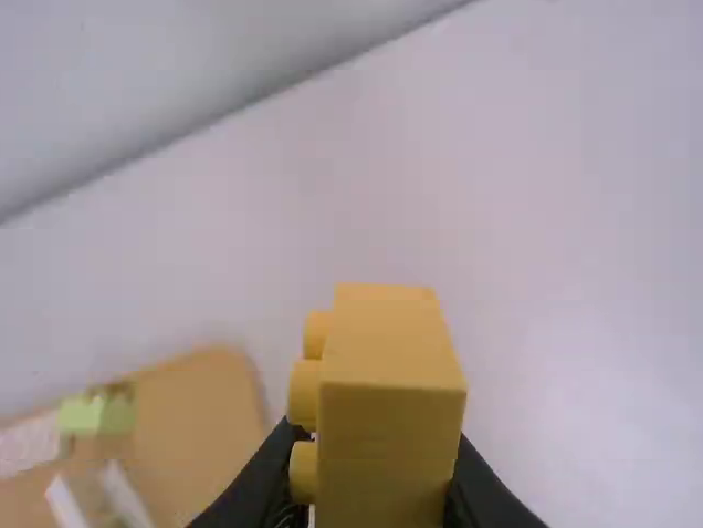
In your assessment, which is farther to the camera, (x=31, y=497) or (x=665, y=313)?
(x=31, y=497)

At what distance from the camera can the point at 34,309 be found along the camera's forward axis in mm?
352

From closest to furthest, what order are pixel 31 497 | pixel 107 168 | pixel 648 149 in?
pixel 648 149
pixel 31 497
pixel 107 168

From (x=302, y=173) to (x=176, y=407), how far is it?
0.189 meters

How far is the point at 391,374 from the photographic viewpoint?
2.63 inches

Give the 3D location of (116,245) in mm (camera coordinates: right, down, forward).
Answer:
(-191, -15, 353)

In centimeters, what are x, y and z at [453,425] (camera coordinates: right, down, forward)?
(1.5, 2.4, 6.3)

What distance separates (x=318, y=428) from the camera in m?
0.068

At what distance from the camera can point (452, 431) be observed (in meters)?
0.064

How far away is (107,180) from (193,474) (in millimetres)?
257

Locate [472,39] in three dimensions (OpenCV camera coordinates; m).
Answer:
(0.094, -0.175, 0.333)

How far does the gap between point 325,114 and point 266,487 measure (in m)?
0.321

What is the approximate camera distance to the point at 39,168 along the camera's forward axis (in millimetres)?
380

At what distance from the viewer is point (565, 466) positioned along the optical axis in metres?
0.229

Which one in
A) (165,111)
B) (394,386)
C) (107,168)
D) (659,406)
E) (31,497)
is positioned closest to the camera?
(394,386)

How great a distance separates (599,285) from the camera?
25.4cm

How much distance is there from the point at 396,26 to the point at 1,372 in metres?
0.424

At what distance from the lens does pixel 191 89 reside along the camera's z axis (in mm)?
359

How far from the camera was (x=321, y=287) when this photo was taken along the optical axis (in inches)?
11.69

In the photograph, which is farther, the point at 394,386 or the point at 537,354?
the point at 537,354

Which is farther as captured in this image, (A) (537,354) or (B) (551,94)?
(B) (551,94)

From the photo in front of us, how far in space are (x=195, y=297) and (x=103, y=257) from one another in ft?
0.317

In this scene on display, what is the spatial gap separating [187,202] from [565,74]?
11.82 inches
